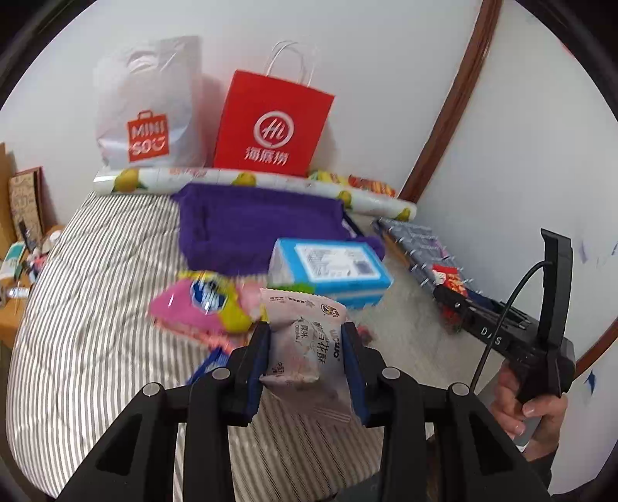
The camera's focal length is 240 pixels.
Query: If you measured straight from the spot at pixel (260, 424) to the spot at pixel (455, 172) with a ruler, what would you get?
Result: 86.9 centimetres
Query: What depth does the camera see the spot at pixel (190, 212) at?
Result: 32.8 centimetres
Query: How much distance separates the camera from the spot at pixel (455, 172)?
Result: 64.9 centimetres
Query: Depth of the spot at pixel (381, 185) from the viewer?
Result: 72.8 centimetres
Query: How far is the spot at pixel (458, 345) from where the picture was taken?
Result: 35.5 centimetres
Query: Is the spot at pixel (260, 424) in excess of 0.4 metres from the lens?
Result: no
